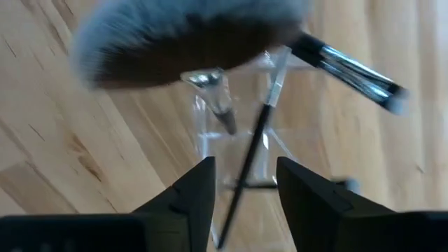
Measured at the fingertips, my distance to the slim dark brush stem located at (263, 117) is 4 in.
